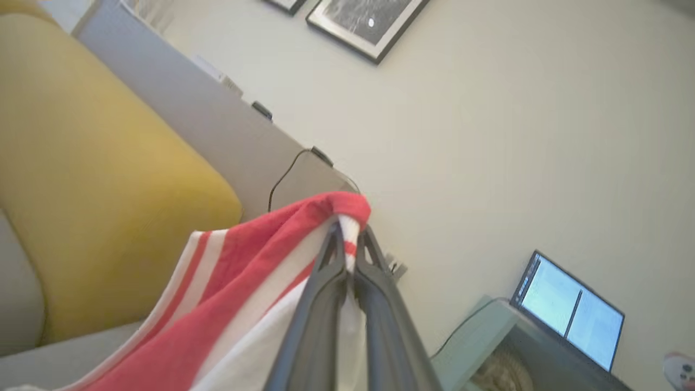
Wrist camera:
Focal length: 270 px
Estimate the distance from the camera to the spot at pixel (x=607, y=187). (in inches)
35.0 inches.
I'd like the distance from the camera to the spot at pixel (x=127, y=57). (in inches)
42.6 inches.
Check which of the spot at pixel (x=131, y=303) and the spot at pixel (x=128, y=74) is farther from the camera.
The spot at pixel (x=128, y=74).
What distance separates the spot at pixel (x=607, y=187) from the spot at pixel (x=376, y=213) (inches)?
32.0 inches.
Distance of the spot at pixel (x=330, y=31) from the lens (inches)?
43.9 inches.
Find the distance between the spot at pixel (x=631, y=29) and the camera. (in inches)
36.6 inches.
